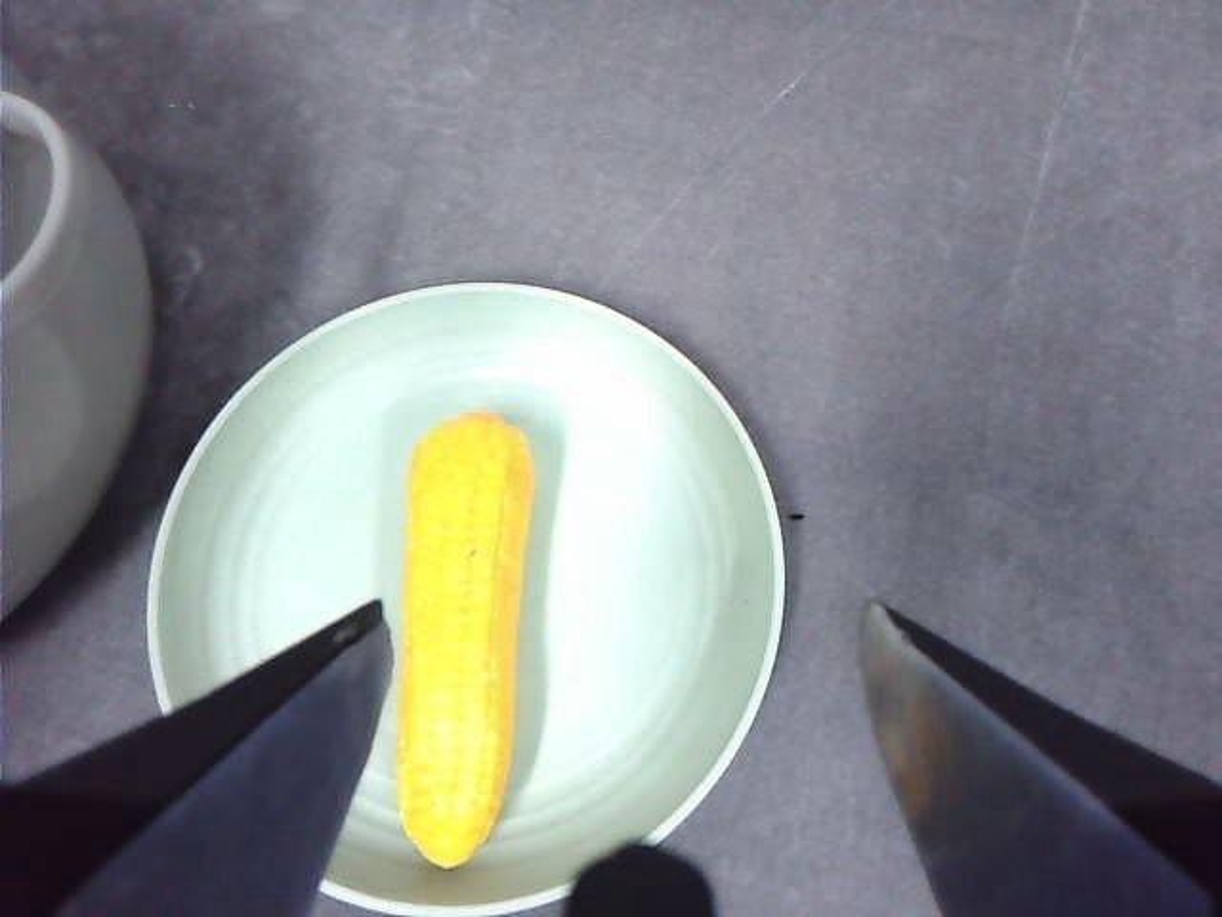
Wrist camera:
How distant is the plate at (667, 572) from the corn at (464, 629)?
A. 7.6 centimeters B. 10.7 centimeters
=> A
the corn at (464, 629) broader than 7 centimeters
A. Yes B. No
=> B
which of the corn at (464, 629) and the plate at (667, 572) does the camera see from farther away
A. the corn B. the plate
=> B
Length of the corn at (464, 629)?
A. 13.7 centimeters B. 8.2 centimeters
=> A
